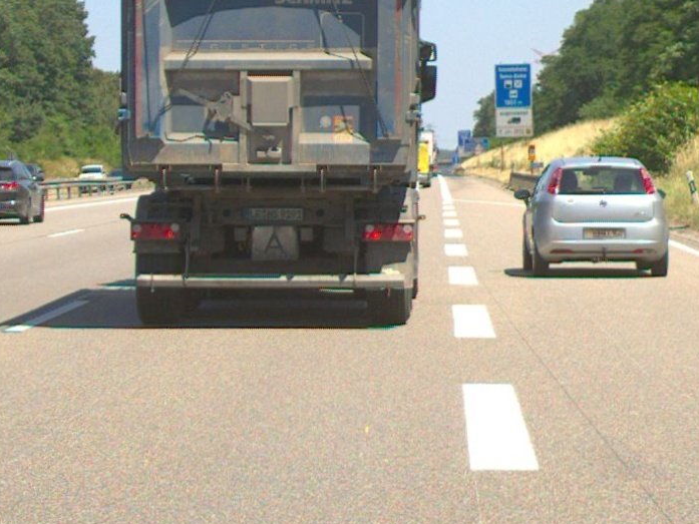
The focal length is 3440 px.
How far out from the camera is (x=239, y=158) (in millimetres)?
28086

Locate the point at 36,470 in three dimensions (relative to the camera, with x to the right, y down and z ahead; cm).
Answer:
(-150, 99, 1653)

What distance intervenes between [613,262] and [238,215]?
1254cm

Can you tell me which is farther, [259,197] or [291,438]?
[259,197]

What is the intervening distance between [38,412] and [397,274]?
874 centimetres

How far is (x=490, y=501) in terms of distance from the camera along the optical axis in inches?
601

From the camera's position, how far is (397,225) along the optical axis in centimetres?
2873

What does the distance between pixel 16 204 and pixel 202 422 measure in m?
54.6

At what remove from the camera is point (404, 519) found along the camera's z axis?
14.4m

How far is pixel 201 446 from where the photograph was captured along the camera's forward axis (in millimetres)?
18043

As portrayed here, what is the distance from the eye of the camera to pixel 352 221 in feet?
94.8

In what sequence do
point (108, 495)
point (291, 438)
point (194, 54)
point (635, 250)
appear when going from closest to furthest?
point (108, 495), point (291, 438), point (194, 54), point (635, 250)

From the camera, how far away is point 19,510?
14.9 metres

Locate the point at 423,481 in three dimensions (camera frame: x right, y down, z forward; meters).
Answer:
(0.35, 1.02, 16.09)

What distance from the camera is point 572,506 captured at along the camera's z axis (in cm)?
1505

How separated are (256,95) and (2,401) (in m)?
7.26

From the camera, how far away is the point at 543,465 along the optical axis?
1707cm

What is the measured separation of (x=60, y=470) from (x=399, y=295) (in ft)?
39.3

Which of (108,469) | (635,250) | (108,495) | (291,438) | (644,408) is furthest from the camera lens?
(635,250)

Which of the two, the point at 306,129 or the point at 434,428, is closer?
the point at 434,428

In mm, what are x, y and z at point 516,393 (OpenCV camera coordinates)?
(1075, 840, 22071)

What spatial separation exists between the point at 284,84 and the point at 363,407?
776cm

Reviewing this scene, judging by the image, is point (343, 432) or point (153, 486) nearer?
point (153, 486)
